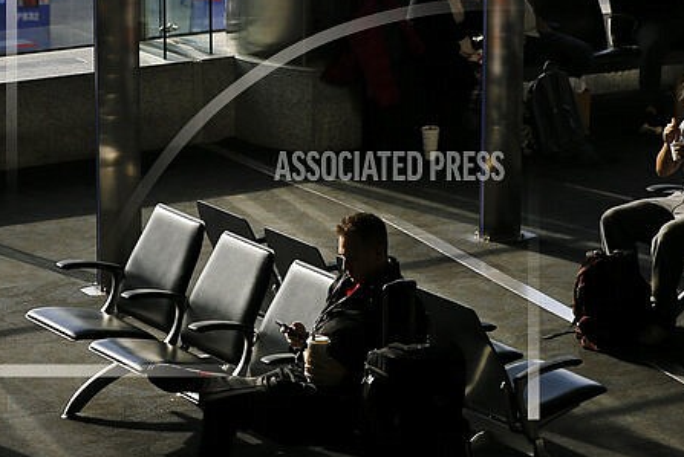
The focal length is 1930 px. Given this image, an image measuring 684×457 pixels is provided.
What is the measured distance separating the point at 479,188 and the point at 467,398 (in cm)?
472

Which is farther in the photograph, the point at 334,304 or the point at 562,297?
the point at 562,297

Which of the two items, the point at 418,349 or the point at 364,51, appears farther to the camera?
the point at 364,51

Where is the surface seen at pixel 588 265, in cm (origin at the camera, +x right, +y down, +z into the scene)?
(115, 17, 921)

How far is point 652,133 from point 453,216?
94.5 inches

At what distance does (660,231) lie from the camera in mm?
9452

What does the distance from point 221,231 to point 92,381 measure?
0.91 meters

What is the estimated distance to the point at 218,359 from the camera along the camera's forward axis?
7976 millimetres

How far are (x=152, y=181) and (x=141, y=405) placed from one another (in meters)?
4.28

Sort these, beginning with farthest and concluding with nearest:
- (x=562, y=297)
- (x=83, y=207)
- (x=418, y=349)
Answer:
1. (x=83, y=207)
2. (x=562, y=297)
3. (x=418, y=349)

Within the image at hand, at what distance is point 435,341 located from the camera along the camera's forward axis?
6819mm

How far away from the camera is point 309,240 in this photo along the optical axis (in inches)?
435

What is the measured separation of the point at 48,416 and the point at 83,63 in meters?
5.22

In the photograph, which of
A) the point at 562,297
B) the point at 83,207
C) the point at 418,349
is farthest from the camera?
the point at 83,207

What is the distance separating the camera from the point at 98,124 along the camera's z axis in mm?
9955

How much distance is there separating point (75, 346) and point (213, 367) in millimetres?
1585

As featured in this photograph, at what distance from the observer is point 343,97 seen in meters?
12.8

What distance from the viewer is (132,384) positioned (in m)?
8.67

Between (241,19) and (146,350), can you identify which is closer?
(146,350)

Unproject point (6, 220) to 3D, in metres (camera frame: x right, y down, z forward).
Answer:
(-2.01, -0.04, 11.51)

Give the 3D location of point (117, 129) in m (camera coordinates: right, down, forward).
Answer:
(-1.16, -0.51, 9.95)

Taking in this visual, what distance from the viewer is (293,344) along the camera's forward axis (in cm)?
732

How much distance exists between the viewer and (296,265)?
7785 mm
